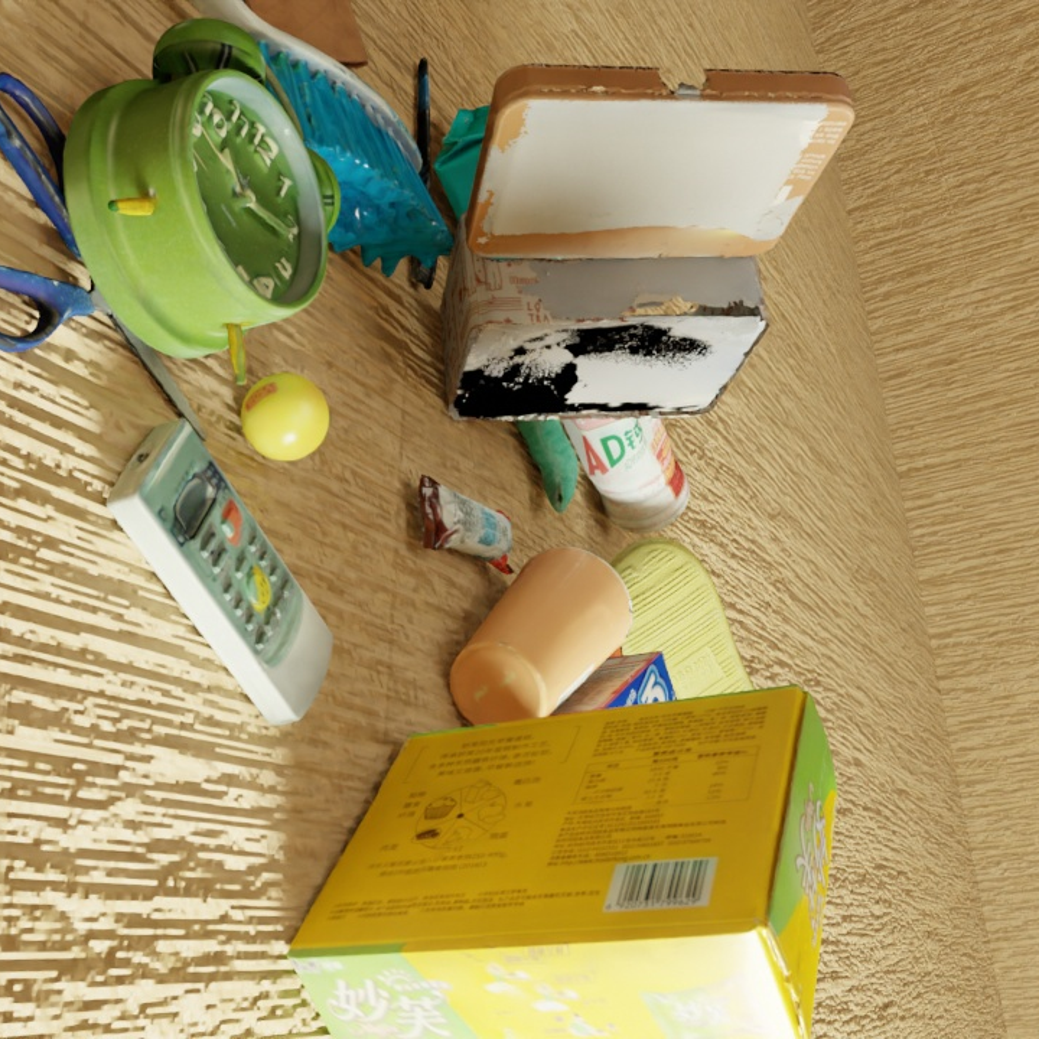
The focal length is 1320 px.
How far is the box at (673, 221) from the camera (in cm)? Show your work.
Edge pixels: (484, 132), (848, 132)
Physical size across the line of sight ≈ 20.0 cm
Size in pixels = 848 - 484 = 364 px
Distance from the camera = focal length * physical size / size in pixels = 1320 * 20.0 / 364 = 72.5 cm
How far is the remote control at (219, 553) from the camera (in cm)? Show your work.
Edge pixels: (136, 449), (310, 706)
Physical size across the line of sight ≈ 13.2 cm
Size in pixels = sqrt((310 - 136)^2 + (706 - 449)^2) = 310 px
Distance from the camera = focal length * physical size / size in pixels = 1320 * 13.2 / 310 = 56.2 cm
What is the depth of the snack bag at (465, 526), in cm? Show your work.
Edge pixels: (422, 476), (509, 577)
Physical size across the line of sight ≈ 7.8 cm
Size in pixels = sqrt((509 - 422)^2 + (577 - 476)^2) = 133 px
Distance from the camera = focal length * physical size / size in pixels = 1320 * 7.8 / 133 = 77.4 cm
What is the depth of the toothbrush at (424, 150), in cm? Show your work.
Edge pixels: (426, 58), (424, 288)
Physical size across the line of sight ≈ 14.7 cm
Size in pixels = sqrt((426 - 424)^2 + (288 - 58)^2) = 230 px
Distance from the camera = focal length * physical size / size in pixels = 1320 * 14.7 / 230 = 84.4 cm
